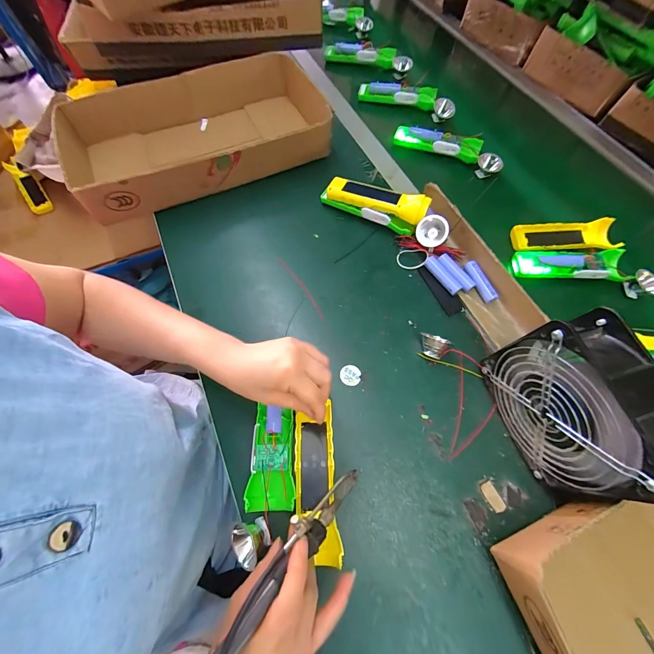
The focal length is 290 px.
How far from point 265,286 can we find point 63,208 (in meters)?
0.661

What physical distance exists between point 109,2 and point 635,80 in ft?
2.975

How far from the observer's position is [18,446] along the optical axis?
0.160 metres

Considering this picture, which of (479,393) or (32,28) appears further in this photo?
(32,28)

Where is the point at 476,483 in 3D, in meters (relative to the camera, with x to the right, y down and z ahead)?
(0.170, 0.178, 0.331)

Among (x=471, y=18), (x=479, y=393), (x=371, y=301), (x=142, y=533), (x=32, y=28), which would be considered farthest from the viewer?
(x=32, y=28)

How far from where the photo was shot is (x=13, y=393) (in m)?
0.165

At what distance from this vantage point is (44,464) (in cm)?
16.8

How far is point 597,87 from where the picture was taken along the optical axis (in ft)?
1.945

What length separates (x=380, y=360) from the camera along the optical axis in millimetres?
390

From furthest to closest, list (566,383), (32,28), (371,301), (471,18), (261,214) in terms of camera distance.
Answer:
(32,28), (471,18), (261,214), (371,301), (566,383)

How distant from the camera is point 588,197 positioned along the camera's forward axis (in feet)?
2.170

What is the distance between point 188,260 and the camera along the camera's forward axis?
0.455 metres

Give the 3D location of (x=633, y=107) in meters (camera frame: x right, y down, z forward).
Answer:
(0.581, -0.416, 0.553)

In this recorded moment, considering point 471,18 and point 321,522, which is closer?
point 321,522

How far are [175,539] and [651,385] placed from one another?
0.388 metres

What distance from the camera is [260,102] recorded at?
589mm

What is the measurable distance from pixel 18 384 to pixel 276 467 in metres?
0.224

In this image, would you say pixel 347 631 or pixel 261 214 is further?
pixel 261 214

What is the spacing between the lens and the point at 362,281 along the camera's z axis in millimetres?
438

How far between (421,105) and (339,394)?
2.061 ft

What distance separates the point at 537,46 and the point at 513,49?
0.167 feet

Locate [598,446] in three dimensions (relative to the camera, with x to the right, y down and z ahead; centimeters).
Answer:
(22.6, 9.9, 24.3)
